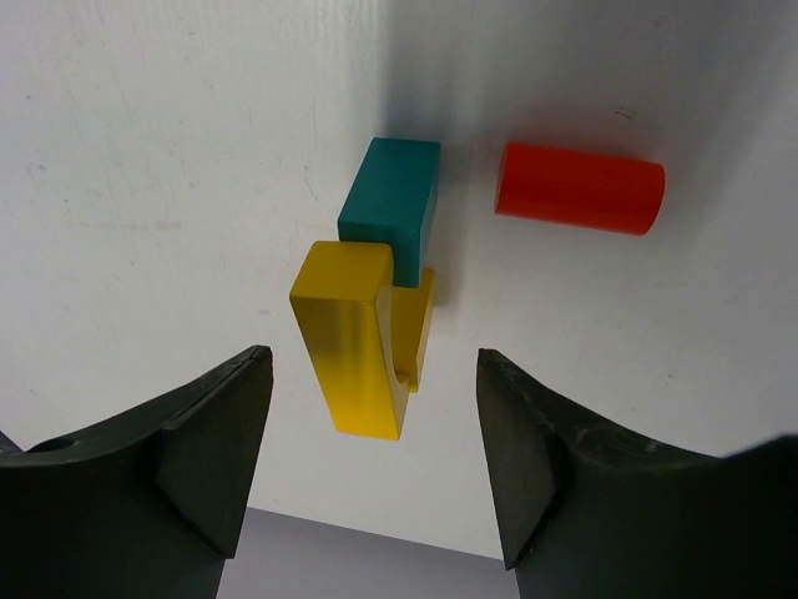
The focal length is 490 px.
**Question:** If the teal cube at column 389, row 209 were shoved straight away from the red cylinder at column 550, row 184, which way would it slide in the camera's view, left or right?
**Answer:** Left

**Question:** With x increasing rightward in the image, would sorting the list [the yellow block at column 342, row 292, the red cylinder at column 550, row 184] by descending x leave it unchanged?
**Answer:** No

